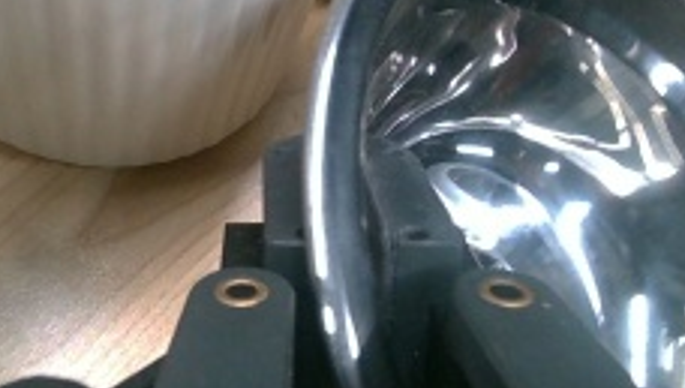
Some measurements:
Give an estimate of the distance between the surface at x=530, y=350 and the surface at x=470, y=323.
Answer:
0.7 centimetres
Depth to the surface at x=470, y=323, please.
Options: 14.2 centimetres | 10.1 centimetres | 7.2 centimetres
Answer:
7.2 centimetres
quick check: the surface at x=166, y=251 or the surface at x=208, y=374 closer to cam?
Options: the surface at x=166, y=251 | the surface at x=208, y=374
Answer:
the surface at x=208, y=374
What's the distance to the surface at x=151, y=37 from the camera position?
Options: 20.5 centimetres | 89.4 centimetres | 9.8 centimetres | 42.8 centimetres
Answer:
9.8 centimetres
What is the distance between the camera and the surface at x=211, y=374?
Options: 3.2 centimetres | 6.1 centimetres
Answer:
6.1 centimetres
